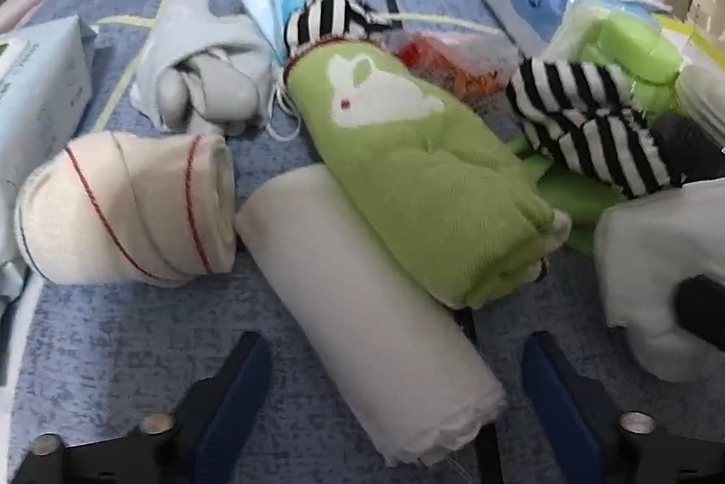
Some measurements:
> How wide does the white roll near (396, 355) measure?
3.3 cm.
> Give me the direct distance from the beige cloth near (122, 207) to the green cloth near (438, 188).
8.8 cm.
